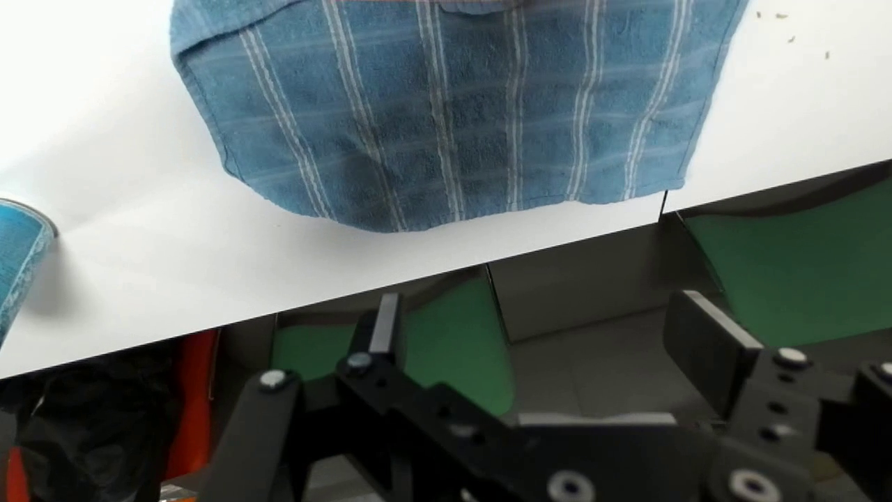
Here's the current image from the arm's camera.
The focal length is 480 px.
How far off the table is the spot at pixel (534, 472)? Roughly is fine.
302 millimetres
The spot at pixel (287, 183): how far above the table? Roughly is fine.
16 millimetres
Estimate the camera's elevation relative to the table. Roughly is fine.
320 millimetres
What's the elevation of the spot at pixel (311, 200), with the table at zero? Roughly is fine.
21 millimetres
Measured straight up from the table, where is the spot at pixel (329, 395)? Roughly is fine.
272 millimetres
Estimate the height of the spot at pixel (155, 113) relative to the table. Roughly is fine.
0 millimetres
